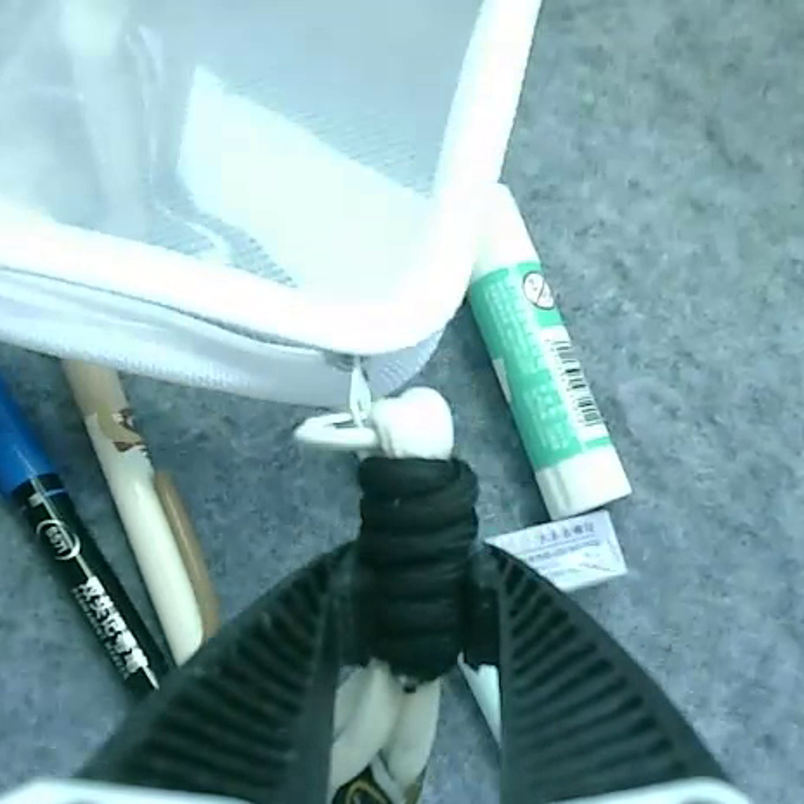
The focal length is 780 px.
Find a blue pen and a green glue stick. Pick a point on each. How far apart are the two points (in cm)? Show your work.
Blue pen: at (37, 503), depth ≈ 18.2 cm
Green glue stick: at (546, 356), depth ≈ 18.1 cm
Gap in the image plane ≈ 12.3 cm
Depth gap = 18.2 - 18.1 = 0.1 cm
Straight-line distance = sqrt(gap in the image plane^2 + depth gap^2) = sqrt(12.3^2 + 0.1^2) = 12.3 cm
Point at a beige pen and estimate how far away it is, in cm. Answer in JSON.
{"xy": [141, 503], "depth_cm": 18.4}
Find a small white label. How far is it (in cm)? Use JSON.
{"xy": [564, 546], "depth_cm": 17.4}
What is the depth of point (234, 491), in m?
0.192
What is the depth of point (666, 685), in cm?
18.6
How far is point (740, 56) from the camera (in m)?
0.212
